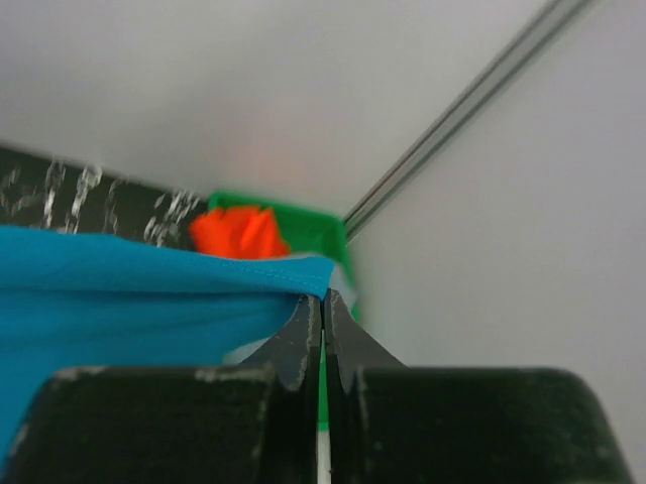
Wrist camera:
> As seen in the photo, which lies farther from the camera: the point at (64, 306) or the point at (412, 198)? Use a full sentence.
Of the two, the point at (64, 306) and the point at (412, 198), the farther is the point at (412, 198).
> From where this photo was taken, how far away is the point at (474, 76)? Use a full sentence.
Measured from the camera, the point at (474, 76) is 507 millimetres away.
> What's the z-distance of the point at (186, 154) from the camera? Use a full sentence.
In this image, the depth of the point at (186, 154) is roughly 611 millimetres.
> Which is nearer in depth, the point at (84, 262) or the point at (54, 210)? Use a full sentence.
Of the point at (84, 262) and the point at (54, 210), the one in front from the camera's view is the point at (84, 262).
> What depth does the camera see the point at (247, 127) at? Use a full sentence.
Relative to the camera, the point at (247, 127) sits at a depth of 570 millimetres.
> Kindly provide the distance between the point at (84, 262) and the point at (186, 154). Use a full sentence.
The point at (186, 154) lies at a distance from the point at (84, 262) of about 511 millimetres.
